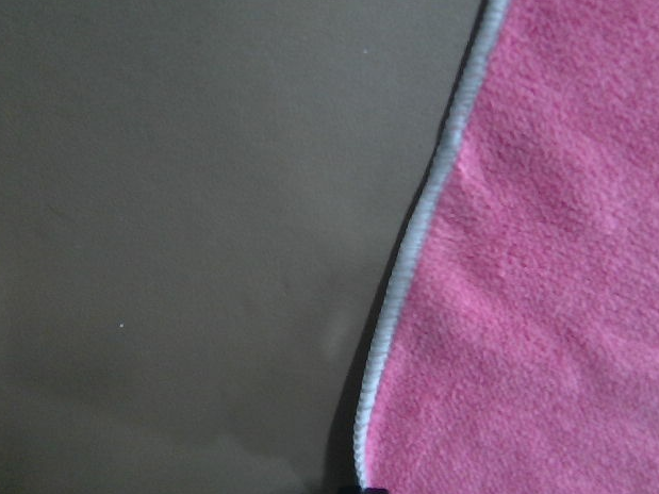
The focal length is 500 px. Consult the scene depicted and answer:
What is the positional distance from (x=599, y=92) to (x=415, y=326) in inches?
3.52

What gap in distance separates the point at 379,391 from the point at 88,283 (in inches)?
3.76

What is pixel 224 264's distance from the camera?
0.493ft

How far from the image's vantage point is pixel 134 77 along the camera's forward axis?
14.1cm

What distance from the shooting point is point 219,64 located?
14.2 centimetres

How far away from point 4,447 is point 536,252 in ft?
0.58

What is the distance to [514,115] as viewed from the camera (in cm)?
14.7

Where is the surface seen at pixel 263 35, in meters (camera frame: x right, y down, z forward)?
(-0.019, -0.060, 0.142)

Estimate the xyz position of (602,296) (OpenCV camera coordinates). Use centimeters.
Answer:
(8.7, 1.6, 15.7)

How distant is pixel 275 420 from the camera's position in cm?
15.9

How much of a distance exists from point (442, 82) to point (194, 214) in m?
0.08

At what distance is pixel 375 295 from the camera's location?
0.15 metres

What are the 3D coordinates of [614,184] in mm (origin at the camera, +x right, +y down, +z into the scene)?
(87, -19, 152)

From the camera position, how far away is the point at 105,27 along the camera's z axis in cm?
13.9

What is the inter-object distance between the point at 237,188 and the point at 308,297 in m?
0.04

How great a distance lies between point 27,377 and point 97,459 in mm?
34

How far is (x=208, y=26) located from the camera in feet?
0.46

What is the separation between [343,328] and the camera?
6.14 inches
